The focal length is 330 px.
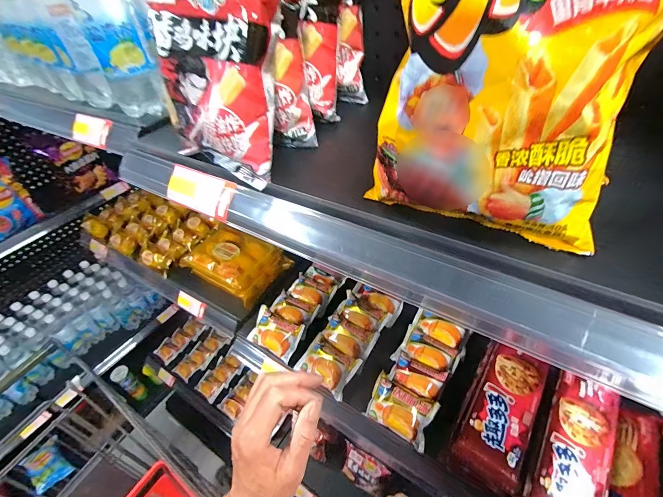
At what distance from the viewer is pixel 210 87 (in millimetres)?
272

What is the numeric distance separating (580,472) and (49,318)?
1625 mm

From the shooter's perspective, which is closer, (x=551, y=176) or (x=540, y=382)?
(x=551, y=176)

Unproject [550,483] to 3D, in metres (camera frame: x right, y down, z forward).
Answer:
(0.247, 0.264, 0.371)

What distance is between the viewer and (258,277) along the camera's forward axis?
732 millimetres

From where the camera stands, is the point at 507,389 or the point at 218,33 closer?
the point at 218,33

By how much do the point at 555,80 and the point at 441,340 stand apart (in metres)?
0.522

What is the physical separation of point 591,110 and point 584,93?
0.010 m

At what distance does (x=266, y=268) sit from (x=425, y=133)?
1.979 feet

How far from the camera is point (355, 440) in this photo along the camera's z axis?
35.39 inches

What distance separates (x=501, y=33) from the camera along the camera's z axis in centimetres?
14.6

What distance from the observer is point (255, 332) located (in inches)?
25.71

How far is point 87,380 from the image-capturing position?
4.167 ft

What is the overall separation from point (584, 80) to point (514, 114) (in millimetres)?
28

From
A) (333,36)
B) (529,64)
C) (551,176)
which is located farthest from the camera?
(333,36)

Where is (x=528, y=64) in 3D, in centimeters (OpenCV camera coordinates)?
(8.7, -8.2, 14.6)

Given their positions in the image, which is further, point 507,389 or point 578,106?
point 507,389

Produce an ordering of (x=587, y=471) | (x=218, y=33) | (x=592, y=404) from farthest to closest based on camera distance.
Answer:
(x=592, y=404) → (x=587, y=471) → (x=218, y=33)

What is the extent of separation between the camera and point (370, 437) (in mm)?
891

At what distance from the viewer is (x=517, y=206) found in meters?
0.186

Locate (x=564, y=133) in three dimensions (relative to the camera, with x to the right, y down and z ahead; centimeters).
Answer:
(11.0, -5.4, 15.6)

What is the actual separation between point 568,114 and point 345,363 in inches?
19.88

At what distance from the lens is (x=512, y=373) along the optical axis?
0.441m
